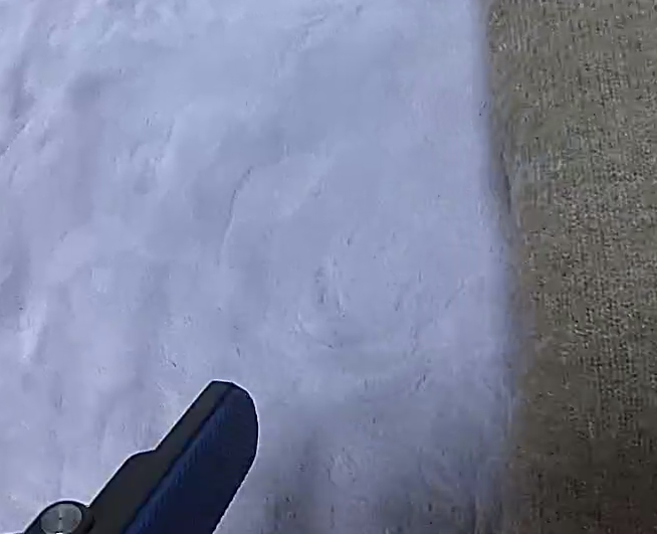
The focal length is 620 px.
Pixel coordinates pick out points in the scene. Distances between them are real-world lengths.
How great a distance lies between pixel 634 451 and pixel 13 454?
0.205 m

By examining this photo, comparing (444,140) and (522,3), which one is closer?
(522,3)

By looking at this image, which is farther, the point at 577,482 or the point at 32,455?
the point at 32,455

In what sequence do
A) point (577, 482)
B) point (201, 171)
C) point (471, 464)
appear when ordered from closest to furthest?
point (577, 482)
point (471, 464)
point (201, 171)

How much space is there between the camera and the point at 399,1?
0.184 m

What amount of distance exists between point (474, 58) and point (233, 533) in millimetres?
157

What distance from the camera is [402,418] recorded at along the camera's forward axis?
160 mm

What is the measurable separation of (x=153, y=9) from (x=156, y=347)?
122 mm

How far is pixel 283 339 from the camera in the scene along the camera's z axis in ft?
0.575

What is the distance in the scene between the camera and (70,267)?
20.6cm

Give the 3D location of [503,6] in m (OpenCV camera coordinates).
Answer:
(0.041, -0.064, 0.138)

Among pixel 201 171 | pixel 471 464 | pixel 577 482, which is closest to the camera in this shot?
pixel 577 482

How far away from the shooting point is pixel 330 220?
0.581 ft

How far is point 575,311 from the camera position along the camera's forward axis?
0.384 feet

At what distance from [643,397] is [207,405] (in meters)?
0.084

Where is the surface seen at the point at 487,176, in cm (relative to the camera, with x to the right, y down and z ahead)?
(4.4, -2.5, 16.5)

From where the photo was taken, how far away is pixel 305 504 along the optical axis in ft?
0.540

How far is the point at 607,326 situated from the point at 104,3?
219mm

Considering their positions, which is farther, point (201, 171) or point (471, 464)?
point (201, 171)

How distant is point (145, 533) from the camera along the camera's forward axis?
0.082 meters

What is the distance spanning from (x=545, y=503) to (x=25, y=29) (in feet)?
0.865

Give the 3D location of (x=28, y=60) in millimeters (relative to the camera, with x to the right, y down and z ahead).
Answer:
(-133, -80, 233)

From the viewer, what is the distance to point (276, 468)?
0.556 feet
